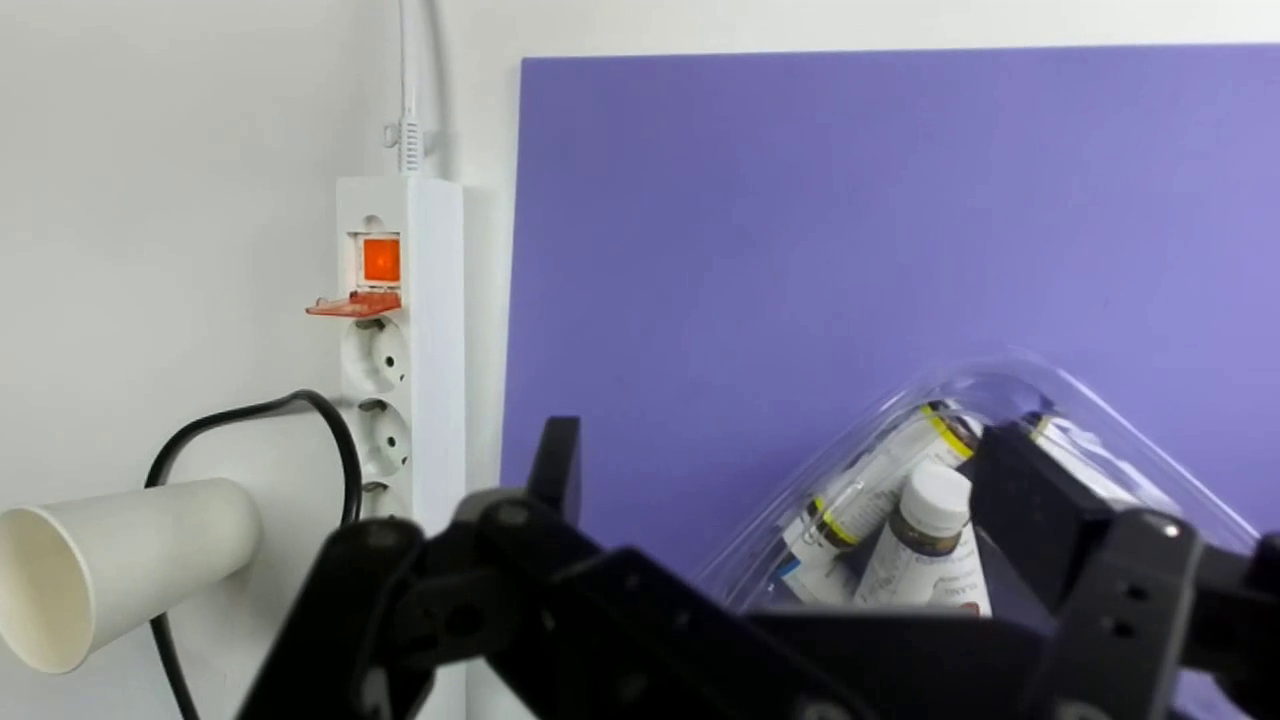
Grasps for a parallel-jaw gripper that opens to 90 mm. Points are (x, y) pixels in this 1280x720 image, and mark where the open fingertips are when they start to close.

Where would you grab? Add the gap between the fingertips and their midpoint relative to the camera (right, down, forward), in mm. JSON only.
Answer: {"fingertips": [[327, 364], [467, 348]], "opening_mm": 89, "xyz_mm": [-126, -4, 370]}

